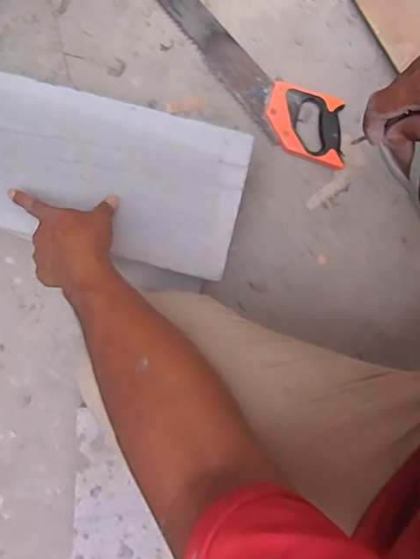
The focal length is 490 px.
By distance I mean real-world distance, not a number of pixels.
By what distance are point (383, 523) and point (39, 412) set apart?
0.518m

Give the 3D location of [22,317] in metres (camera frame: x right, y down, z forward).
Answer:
(-0.282, 0.045, 0.758)

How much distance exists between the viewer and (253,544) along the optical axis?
293 mm

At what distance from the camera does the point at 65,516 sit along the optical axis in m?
0.754

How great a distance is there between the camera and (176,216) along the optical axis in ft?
2.014

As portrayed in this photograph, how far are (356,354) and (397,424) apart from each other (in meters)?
0.323

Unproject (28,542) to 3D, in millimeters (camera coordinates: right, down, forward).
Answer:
(-252, 345, 761)

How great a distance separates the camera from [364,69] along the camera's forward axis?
2.531ft

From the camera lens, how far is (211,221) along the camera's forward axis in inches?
24.27

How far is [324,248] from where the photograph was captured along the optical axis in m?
0.782

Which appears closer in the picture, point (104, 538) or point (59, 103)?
point (59, 103)

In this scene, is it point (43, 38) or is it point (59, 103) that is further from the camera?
point (43, 38)

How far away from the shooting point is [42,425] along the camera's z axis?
761 mm

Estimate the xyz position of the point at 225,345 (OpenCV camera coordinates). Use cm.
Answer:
(1.4, 5.4, 48.6)

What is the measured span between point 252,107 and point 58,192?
349mm

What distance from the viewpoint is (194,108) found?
763 millimetres

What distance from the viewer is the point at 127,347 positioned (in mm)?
420

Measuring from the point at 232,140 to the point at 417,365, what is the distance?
0.455 m

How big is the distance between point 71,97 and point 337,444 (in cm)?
50.0

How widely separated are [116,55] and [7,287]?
0.412 metres
